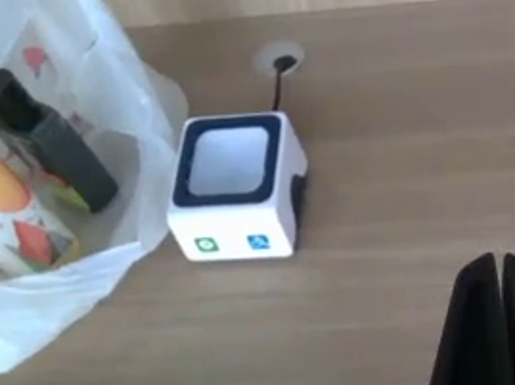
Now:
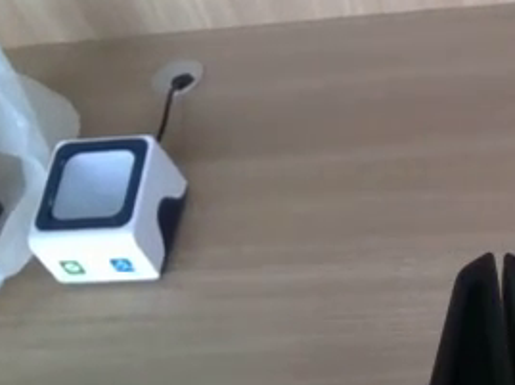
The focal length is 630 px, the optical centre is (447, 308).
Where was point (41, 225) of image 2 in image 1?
[178, 201]
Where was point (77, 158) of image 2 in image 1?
[207, 134]
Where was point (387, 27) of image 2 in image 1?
[487, 10]
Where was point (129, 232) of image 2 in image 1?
[270, 208]
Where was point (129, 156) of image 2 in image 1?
[262, 132]
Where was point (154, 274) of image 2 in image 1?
[288, 251]
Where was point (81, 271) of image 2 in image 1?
[215, 248]
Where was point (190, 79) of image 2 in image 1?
[292, 61]
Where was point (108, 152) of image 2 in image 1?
[239, 129]
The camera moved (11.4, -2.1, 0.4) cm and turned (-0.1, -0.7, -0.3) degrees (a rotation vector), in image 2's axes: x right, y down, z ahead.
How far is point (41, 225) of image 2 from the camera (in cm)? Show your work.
Same point in image 1: (178, 201)
Lens distortion: too large to triangulate
Estimated depth ≈ 47.7 cm
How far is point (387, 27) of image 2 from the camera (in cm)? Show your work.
Same point in image 1: (487, 10)
Lens distortion: small
With the camera's turn undone = (487, 10) rotated by (0.1, 0.7, 0.3) degrees = (496, 9)
Disparity in x = 496 - 387 = 109 px
Pixels from centre = 496 - 447 = 49 px
Depth = (focal length × move right - pixels from centre × move ahead) / disparity = (630 × 11.4 - 49 × 0.4) / 109 = (7182 - 19.6) / 109 = 7162.4 / 109 = 65.7 cm
